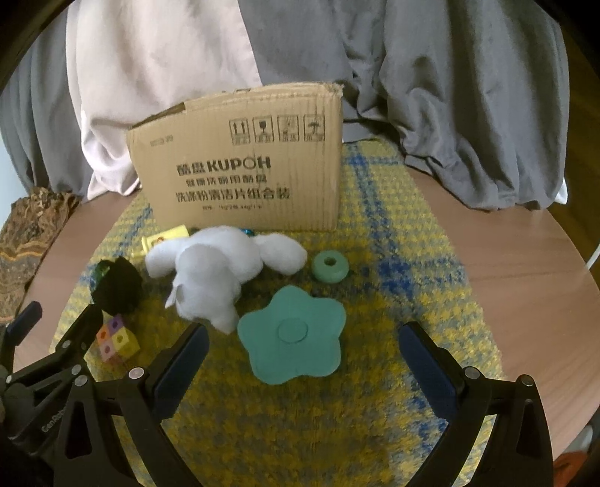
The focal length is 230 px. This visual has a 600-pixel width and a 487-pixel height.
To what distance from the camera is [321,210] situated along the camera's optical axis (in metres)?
0.232

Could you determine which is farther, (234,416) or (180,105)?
(180,105)

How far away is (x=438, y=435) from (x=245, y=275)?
19.9 centimetres

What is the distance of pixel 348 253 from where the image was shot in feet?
0.770

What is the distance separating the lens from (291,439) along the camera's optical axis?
0.121m

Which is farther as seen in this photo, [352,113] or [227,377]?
[352,113]

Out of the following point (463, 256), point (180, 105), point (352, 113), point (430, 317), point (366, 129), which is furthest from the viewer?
point (366, 129)

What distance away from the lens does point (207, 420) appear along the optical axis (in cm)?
12.8

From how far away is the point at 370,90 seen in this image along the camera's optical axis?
346 mm

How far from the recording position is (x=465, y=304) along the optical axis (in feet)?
0.594

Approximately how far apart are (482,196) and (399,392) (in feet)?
1.039

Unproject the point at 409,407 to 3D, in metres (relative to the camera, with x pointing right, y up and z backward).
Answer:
(0.076, -0.109, -0.129)

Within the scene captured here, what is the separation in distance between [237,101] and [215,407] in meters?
0.238

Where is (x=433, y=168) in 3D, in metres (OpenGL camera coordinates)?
(0.232, 0.158, -0.346)

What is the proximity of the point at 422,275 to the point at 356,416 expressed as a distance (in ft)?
0.479

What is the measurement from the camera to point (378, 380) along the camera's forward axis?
14.7 centimetres

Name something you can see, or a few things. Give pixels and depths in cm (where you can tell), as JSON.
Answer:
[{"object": "yellow cup", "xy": [164, 237]}, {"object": "patterned brown cloth", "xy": [30, 232]}, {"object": "four-colour cube block", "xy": [116, 342], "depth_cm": 14.8}, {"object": "white plush toy", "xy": [213, 273], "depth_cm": 15.9}, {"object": "cardboard box", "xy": [247, 168], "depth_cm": 20.1}, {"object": "green ring", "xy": [330, 266]}]

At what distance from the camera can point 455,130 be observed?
34.0 cm
